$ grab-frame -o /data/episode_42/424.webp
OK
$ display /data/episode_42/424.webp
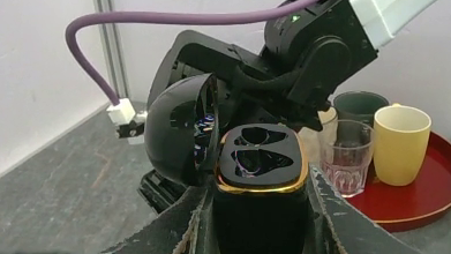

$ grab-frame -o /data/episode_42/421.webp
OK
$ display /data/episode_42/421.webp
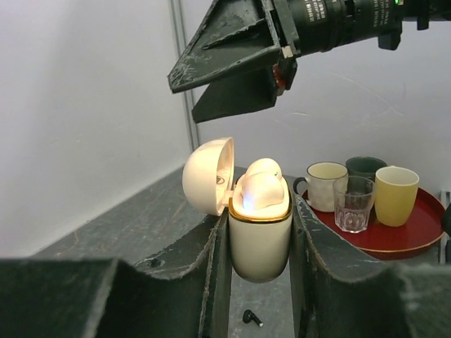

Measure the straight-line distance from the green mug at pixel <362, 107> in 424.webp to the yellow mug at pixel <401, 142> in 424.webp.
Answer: 13.2 cm.
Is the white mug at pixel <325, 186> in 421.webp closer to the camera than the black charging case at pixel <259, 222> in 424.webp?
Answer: No.
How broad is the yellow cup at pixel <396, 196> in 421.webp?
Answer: 7.6 cm.
